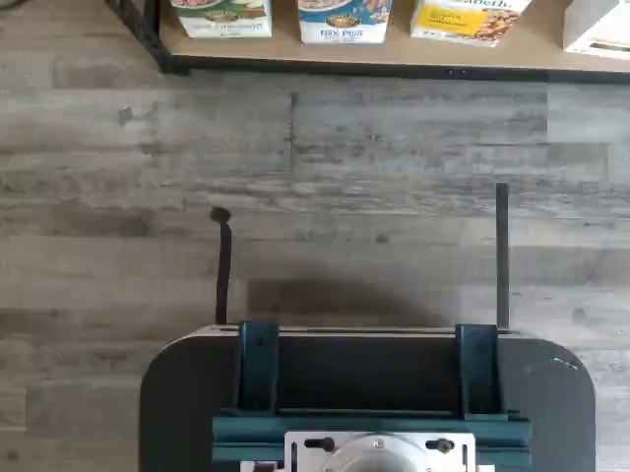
Looking at this photo, what's the depth of the spot at <580, 156> in metres?
0.984 m

Compute the depth of the spot at <155, 164> in camera coordinates. (in metres)
0.994 m

Which one is more in the foreground, the spot at <71, 75> or the spot at <236, 366>?
the spot at <236, 366>

If I drew a straight line from the spot at <155, 164> to the spot at <71, 75>, how long would it be in metres?
0.206 m

The spot at <564, 290> and the spot at <236, 366>: distance in metres?
0.602 m

camera to the spot at <564, 290> distance pls
(in metres)
0.979 m

Say the depth of the spot at <293, 55>. (in metres)
0.913 m

Tell me how far it is between the spot at <421, 103> and the spot at <293, 55>. (in metres)
0.228 m

